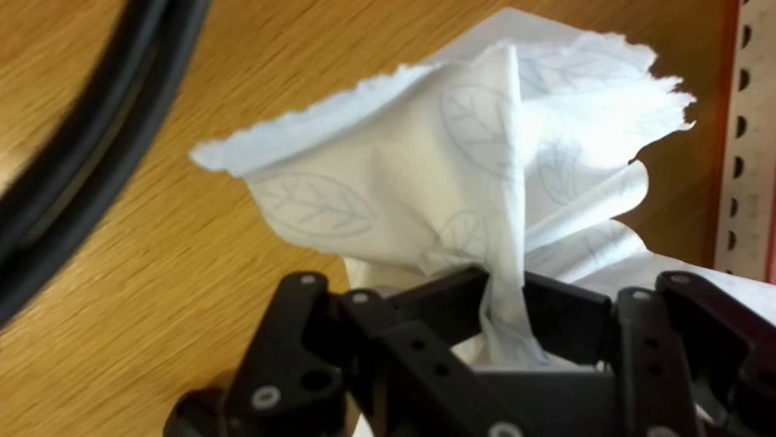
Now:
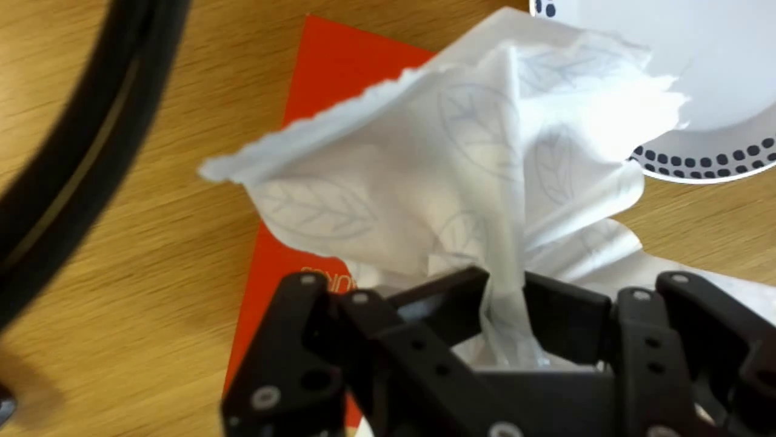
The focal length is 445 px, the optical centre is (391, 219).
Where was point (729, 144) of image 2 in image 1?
out of view
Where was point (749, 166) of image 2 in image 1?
out of view
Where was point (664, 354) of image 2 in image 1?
on the gripper
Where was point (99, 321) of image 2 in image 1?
hidden
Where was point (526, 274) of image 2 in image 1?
moved
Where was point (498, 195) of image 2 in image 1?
moved
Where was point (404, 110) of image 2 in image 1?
moved
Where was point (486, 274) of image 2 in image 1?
moved
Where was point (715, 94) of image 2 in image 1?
out of view
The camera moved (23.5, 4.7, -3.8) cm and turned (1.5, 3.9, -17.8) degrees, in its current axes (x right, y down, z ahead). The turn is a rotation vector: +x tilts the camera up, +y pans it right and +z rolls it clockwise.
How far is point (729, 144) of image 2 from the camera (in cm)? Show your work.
Same point in image 1: out of view, so can't triangulate
Depth ≈ 32.2 cm
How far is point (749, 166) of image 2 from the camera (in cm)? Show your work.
Same point in image 1: out of view, so can't triangulate
Depth ≈ 31.7 cm
